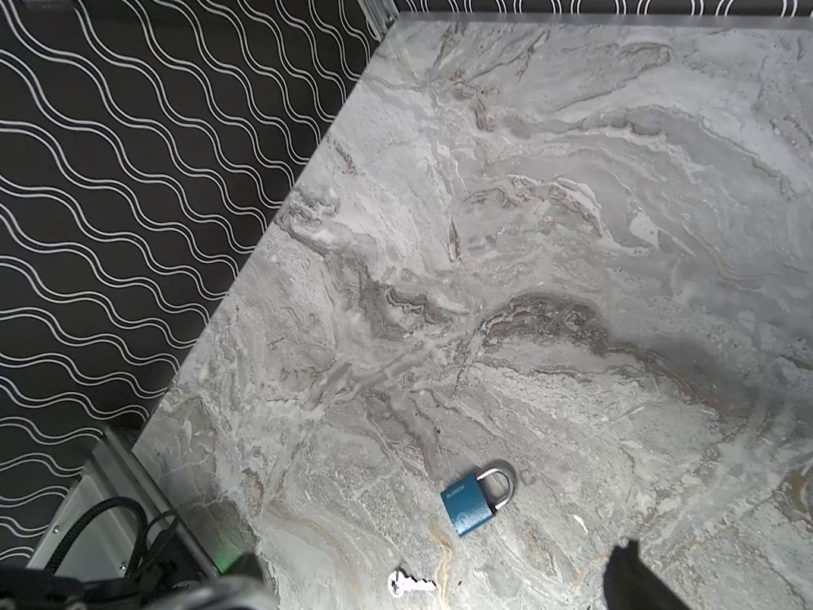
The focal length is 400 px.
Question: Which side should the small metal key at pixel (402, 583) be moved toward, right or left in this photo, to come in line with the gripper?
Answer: right

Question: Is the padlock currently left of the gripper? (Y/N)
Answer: N

